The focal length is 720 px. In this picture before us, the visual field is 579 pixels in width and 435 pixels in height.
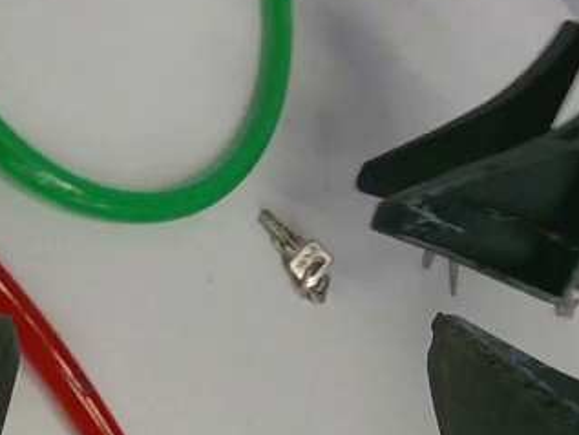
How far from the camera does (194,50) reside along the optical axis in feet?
1.01

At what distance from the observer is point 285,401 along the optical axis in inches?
12.29

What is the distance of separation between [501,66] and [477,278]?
184 mm

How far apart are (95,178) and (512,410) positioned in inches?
7.30

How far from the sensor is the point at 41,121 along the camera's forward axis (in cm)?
24.2

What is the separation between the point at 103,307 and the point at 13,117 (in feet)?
0.24

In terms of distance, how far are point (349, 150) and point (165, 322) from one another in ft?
0.53

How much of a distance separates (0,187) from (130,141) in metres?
0.06

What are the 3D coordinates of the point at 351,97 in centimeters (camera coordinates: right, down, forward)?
(3.3, -6.5, 39.8)

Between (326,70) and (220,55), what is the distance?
0.263 feet

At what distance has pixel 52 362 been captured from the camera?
218 mm

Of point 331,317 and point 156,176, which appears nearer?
point 156,176

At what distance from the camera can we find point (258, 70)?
0.34 metres

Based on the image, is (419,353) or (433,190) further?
(419,353)

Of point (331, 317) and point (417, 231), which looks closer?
point (417, 231)

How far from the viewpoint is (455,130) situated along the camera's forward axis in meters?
0.34

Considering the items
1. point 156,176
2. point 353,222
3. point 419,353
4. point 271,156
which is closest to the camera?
point 156,176

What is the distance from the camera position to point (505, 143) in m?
0.34

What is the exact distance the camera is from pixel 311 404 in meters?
0.33

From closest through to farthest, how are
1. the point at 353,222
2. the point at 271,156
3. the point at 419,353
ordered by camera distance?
the point at 271,156
the point at 353,222
the point at 419,353

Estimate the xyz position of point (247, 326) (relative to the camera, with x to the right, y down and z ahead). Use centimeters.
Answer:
(-1.8, 4.6, 30.2)

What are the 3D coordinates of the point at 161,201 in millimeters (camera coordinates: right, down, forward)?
(-48, -6, 267)

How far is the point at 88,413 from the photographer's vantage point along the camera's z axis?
224 mm
